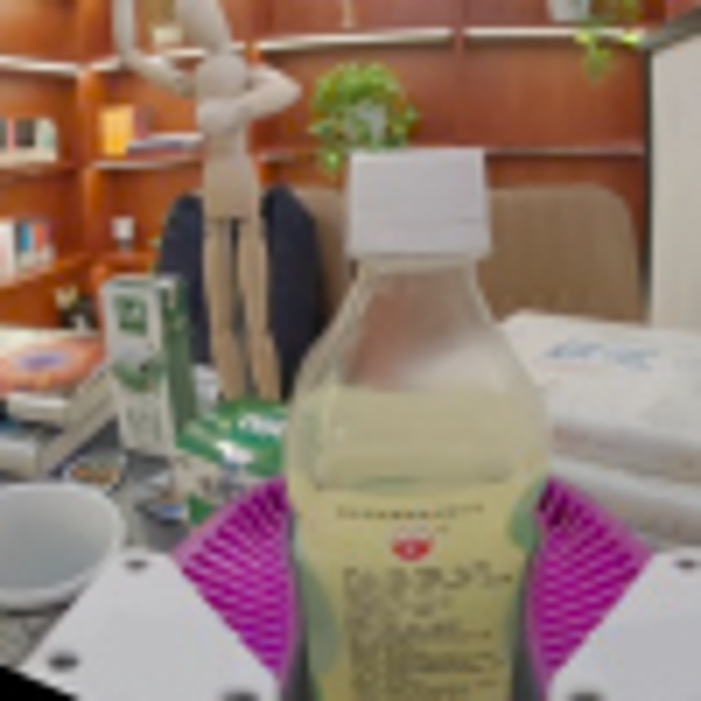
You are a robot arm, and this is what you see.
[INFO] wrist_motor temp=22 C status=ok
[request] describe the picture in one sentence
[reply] A gripper with purple ridged fingers is around a white-capped bottle of pale yellow-green liquid, with a cluttered table, a wooden figure and brown shelves behind it.
[request] depth from camera for the bottle at column 410, row 494
In m, please.
[reply] 0.11 m
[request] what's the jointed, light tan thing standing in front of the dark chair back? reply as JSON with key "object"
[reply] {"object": "wooden mannequin figure"}
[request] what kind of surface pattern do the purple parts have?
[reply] parallel ridges
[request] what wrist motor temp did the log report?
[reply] 22 C
[request] From the bottle at column 410, row 494, how far is pixel column 543, row 150? In m, please.
[reply] 2.30 m
